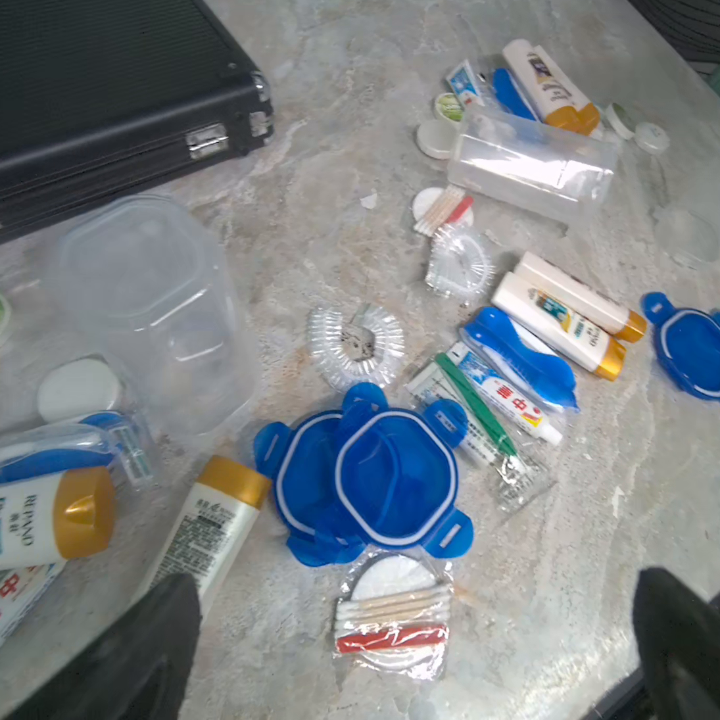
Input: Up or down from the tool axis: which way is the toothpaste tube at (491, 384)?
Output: down
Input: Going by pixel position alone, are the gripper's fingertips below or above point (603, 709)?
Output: above
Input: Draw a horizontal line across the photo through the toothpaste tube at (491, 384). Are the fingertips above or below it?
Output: below
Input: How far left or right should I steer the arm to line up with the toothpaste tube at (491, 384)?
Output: right 2.4 in
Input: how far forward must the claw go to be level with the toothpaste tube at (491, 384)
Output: 9.1 in
